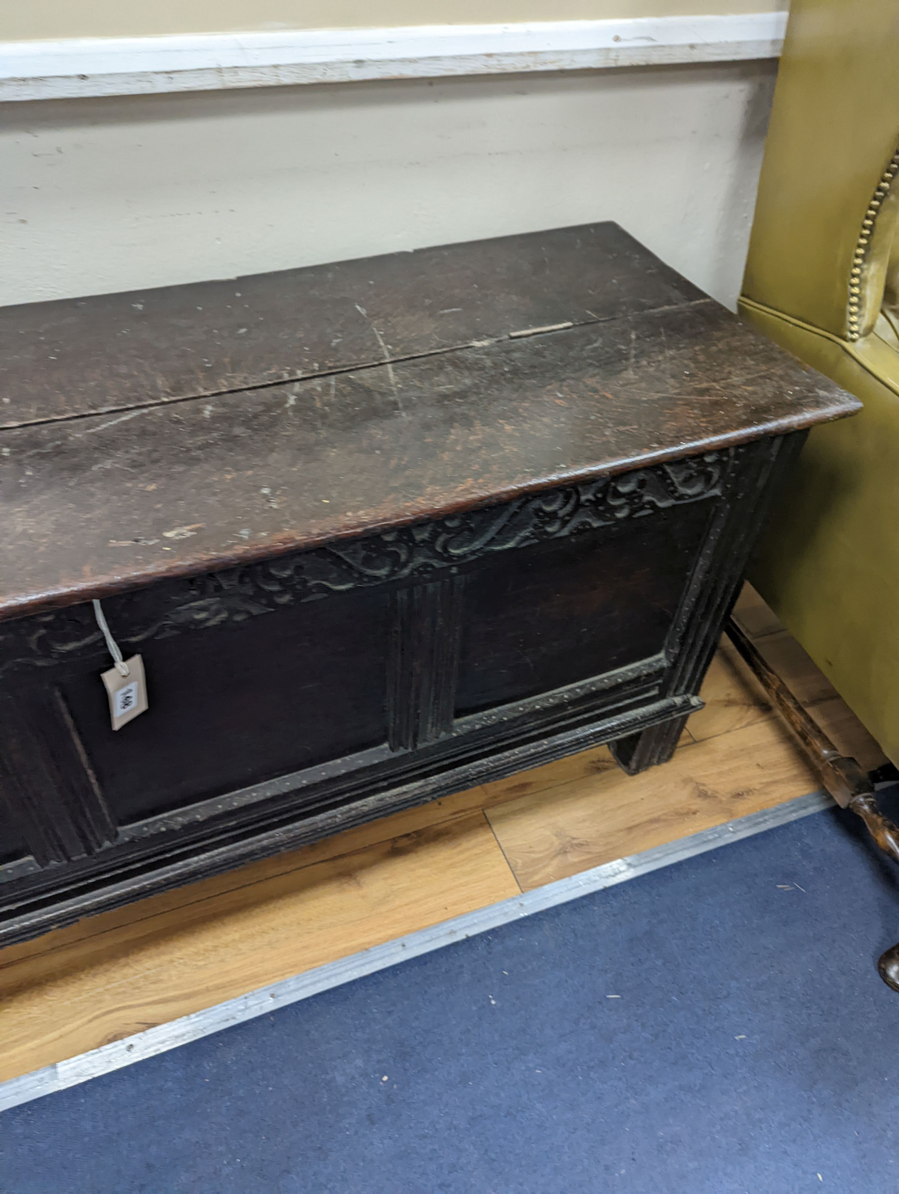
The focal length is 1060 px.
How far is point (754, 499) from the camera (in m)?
1.056
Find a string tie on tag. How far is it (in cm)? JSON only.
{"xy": [110, 640], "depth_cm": 85.2}
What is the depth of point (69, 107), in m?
1.028
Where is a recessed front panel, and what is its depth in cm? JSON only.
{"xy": [241, 706], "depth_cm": 98.8}
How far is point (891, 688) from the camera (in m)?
1.162
